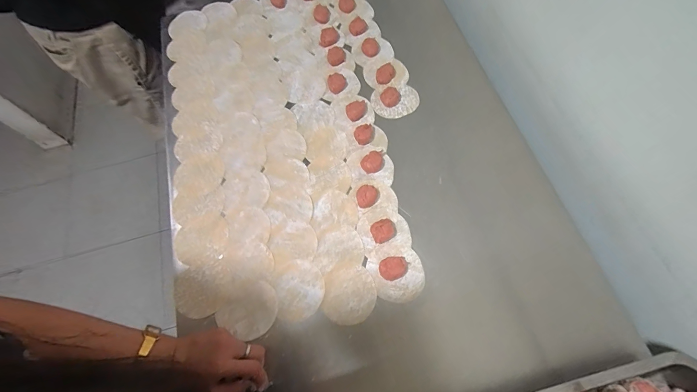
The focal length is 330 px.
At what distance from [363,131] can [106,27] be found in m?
0.66

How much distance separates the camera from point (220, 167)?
22.22 inches

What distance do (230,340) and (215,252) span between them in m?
0.14

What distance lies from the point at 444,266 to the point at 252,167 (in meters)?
0.35

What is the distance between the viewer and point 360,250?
500 millimetres

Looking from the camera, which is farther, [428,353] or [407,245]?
[407,245]

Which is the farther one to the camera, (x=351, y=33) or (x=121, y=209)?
(x=121, y=209)

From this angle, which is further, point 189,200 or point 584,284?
point 189,200

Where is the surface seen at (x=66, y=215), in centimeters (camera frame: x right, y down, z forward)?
(-135.1, 9.5, 158.3)

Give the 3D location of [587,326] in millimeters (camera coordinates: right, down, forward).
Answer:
(326, 178, 450)

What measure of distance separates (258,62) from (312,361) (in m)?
0.55

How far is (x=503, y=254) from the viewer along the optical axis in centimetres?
48.4

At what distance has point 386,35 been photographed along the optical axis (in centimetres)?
68.5

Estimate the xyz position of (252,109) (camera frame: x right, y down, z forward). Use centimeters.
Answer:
(-17.7, -15.9, 61.1)

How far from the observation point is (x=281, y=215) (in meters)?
0.53

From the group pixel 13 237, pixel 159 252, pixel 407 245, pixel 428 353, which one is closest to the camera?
pixel 428 353

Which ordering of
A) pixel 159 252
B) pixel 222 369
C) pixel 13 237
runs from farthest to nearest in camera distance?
pixel 13 237 → pixel 159 252 → pixel 222 369

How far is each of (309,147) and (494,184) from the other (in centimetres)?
31.4

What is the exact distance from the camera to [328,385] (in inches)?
17.00

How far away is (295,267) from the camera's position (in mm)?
491

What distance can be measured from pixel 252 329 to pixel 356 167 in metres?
0.29

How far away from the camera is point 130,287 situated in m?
1.34

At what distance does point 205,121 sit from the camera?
1.989 feet
